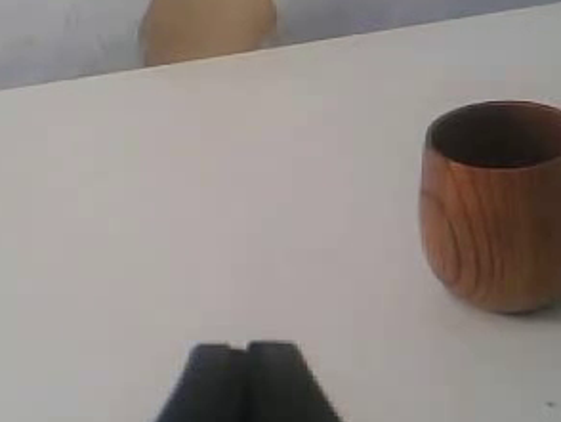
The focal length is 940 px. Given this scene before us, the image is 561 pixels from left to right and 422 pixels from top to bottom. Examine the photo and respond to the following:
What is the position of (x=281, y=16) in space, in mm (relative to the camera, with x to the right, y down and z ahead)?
(1, -157, 750)

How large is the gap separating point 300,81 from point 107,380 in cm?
31.7

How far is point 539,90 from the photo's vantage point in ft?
2.008

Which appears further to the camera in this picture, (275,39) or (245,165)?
(275,39)

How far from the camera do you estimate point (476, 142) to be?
433mm

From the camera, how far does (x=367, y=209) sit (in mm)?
513

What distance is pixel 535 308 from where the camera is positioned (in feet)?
1.368

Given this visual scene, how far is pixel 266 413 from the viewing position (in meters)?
0.098

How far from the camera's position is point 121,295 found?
47.0cm

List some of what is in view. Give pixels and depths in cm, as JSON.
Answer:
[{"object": "brown wooden cup", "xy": [508, 209], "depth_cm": 38.4}]

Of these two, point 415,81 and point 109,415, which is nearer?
point 109,415

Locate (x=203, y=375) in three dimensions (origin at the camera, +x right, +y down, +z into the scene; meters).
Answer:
(-0.009, 0.018, 0.106)

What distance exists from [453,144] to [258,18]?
35.6 centimetres

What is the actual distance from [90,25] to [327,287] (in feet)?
1.239

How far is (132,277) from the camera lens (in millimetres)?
481

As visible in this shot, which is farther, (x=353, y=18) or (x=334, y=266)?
(x=353, y=18)

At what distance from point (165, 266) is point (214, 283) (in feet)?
0.109

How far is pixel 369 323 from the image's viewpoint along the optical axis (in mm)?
430
